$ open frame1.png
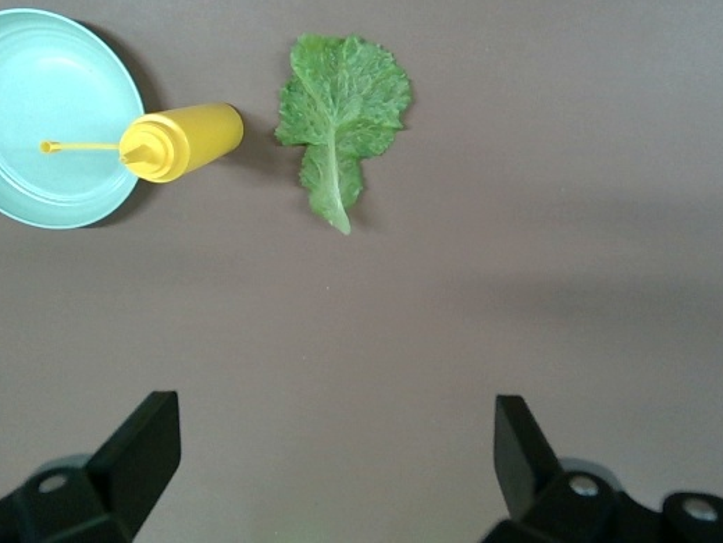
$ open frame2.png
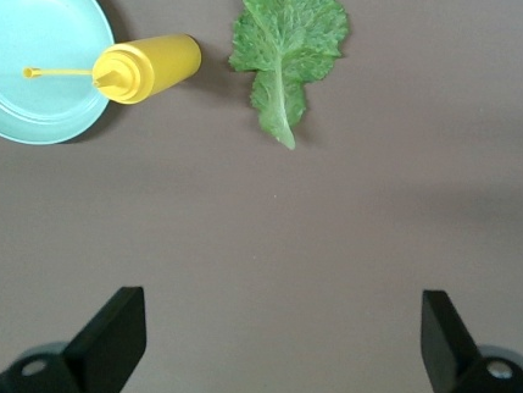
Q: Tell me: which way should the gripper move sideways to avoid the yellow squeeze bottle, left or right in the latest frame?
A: Right
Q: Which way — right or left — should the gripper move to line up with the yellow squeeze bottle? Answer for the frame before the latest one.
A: Left
